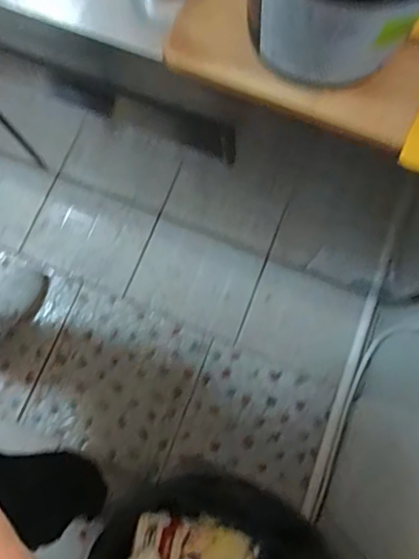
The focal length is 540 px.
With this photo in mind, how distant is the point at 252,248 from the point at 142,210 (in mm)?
245

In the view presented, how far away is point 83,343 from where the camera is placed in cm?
114.1

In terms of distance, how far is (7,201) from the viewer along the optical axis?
1.152m

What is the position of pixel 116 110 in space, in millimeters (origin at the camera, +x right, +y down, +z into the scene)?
(-187, -339, 1049)

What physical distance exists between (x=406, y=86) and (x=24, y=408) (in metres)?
0.979

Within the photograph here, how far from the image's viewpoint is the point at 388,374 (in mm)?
981

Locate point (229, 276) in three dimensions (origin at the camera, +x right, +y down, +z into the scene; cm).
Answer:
(4.1, -0.8, 113.3)

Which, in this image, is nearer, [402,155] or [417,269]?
[402,155]

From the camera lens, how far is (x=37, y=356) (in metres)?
1.139

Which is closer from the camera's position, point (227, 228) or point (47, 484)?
point (47, 484)

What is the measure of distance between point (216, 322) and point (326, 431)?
29.3 cm

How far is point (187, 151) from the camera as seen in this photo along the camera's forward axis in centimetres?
110.2

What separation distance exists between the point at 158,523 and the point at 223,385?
0.445 m

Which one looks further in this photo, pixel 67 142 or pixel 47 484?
pixel 67 142

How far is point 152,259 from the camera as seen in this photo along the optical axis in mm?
1142

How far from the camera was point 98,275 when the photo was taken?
1150 mm

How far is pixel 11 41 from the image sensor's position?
1.631 ft

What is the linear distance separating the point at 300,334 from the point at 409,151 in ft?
2.575

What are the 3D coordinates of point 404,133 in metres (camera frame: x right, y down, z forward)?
(0.137, -0.102, 0.373)

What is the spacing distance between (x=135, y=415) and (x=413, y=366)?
21.63 inches

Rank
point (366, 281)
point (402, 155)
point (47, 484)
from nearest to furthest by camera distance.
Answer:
point (402, 155), point (47, 484), point (366, 281)

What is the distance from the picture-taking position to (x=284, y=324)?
113.3 centimetres

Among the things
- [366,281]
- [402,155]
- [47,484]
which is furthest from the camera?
[366,281]
